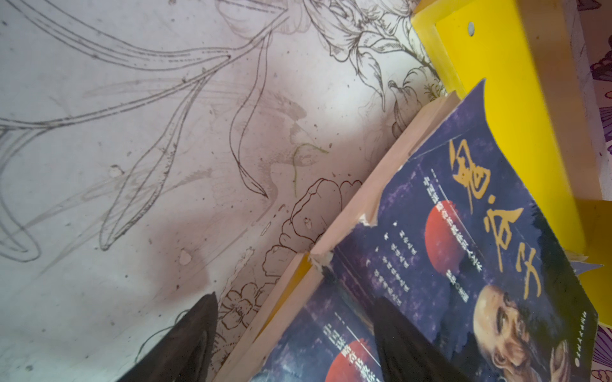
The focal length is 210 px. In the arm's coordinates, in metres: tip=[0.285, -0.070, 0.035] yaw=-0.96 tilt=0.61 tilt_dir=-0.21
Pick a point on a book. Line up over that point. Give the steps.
Book: pixel (440, 239)
Going straight down, the gripper lands at: (268, 281)
Offset right in the picture ≈ 0.085 m
Offset up in the picture ≈ 0.021 m
Picture right, in the arm's axes = (cos(yaw), sin(yaw)) = (cos(-0.96), sin(-0.96)) = (0.574, -0.819)
Picture up, in the arm's axes = (-sin(yaw), cos(yaw)) = (0.819, 0.574)
Move = offset right * picture right + offset up * picture up = 0.085 * (0.574, -0.819) + 0.021 * (0.819, 0.574) = (0.066, -0.058) m
New position = tip + move = (0.285, -0.070) + (0.066, -0.058) = (0.351, -0.128) m
Length of the move = sqrt(0.066^2 + (-0.058)^2) = 0.088 m
Lined up already (within 0.02 m)? 0.088 >= 0.02, so no
